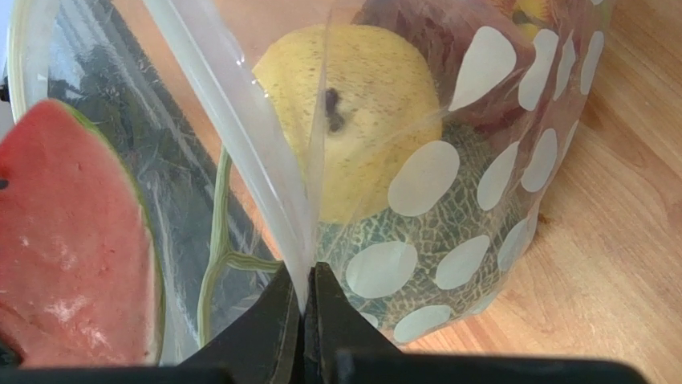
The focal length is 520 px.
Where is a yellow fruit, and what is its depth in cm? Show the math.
Location: (379, 97)
Edge pixels: (320, 25), (391, 179)
Size in the image = sqrt((391 - 320)^2 + (179 - 25)^2) = 170 px
Actual size ≈ 5.2 cm
Depth = focal length * actual size / size in the image = 520 * 5.2 / 170 = 15.9 cm
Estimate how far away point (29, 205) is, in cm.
14.2
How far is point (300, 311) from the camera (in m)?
0.106
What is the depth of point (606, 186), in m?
0.278
